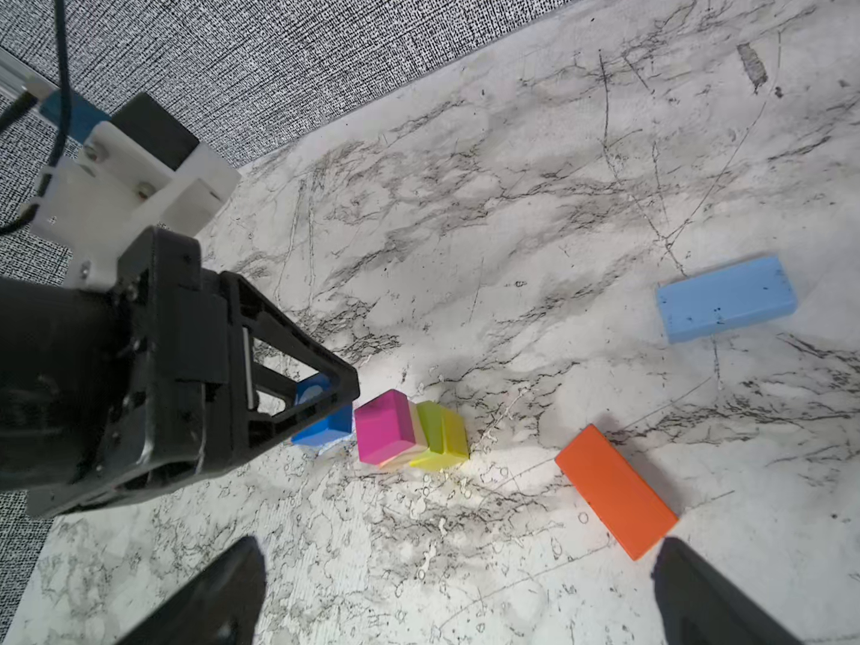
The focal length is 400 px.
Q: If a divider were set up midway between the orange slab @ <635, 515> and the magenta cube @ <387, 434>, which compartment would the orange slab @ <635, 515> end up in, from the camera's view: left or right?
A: right
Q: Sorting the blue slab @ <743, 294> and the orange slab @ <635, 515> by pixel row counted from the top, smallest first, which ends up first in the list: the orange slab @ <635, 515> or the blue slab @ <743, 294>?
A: the blue slab
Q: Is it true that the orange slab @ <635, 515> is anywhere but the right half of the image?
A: no
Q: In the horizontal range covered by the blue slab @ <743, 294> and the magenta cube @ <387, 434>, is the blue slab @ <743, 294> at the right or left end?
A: right
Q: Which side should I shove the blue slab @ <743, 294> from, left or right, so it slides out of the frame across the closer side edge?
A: left
